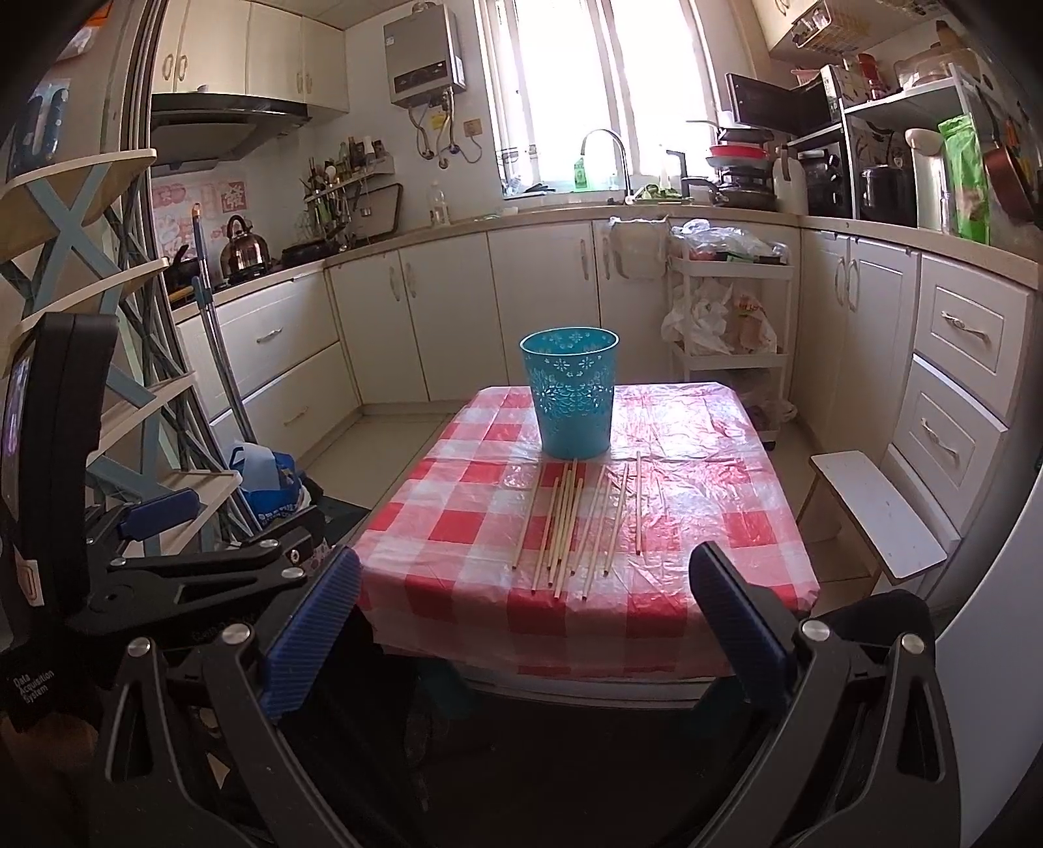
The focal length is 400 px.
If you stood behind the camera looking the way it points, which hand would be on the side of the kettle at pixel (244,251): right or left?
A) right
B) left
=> B
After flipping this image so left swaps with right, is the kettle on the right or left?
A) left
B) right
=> B
